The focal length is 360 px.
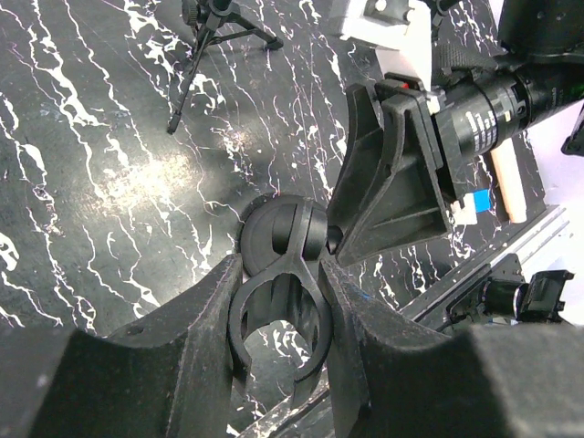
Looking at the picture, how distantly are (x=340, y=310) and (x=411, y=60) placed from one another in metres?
0.18

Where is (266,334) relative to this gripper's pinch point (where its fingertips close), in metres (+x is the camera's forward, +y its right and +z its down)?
(0.279, -0.020, 0.117)

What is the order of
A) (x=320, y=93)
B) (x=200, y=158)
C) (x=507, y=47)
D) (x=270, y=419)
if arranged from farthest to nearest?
(x=320, y=93) → (x=270, y=419) → (x=200, y=158) → (x=507, y=47)

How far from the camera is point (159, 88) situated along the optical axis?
381 mm

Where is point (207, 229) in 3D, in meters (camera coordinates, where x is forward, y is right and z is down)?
(0.401, -0.087, 0.008)

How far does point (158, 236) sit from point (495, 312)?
1.766ft

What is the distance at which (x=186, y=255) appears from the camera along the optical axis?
15.33 inches

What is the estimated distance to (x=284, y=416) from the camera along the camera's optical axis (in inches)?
17.44

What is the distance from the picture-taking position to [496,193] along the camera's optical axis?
2.081ft

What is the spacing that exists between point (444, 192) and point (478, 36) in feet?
1.75

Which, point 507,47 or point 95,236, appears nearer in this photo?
point 507,47

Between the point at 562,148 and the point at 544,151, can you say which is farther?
the point at 544,151

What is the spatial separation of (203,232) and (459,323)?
1.434ft

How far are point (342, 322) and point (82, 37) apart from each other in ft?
1.31

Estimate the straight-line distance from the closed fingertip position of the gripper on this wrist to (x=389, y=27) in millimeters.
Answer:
155

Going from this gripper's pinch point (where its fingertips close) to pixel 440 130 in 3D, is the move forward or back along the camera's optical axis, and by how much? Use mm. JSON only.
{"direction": "forward", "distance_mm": 68}

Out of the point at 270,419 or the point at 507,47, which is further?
the point at 270,419

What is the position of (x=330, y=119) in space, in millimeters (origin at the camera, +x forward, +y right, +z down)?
(478, 61, -136)

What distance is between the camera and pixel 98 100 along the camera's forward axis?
1.161 feet

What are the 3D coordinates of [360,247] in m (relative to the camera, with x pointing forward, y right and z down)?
(0.260, 0.055, 0.019)

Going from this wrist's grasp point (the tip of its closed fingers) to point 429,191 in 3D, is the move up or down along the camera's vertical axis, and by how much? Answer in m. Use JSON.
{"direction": "up", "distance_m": 0.039}

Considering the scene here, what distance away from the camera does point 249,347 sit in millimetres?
71

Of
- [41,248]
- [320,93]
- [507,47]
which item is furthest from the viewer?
[320,93]

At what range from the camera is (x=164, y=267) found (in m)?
0.38

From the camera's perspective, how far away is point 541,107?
0.23m

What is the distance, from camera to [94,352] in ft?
0.11

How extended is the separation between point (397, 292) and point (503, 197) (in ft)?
0.98
